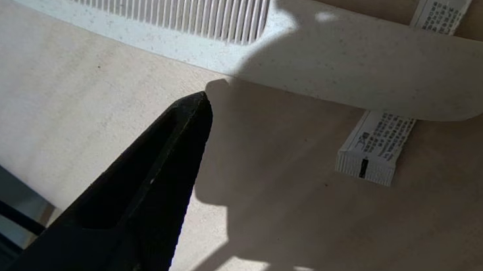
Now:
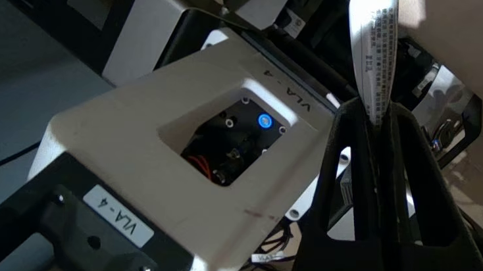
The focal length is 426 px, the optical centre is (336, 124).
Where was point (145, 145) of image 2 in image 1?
out of view
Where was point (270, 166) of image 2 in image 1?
out of view
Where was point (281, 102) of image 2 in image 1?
out of view
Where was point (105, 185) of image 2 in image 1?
out of view
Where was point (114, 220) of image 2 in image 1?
out of view
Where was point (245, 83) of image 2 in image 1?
out of view
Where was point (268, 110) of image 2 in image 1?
out of view
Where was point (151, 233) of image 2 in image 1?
out of view
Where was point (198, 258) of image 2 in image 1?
out of view
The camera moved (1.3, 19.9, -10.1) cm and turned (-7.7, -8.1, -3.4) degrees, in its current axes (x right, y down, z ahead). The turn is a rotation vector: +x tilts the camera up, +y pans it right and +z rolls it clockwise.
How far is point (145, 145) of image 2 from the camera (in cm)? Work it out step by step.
Match in image 1: out of view, so can't triangulate
Estimated depth ≈ 26.5 cm
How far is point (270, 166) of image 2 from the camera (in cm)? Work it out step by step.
Match in image 1: out of view, so can't triangulate
Estimated depth ≈ 32.6 cm
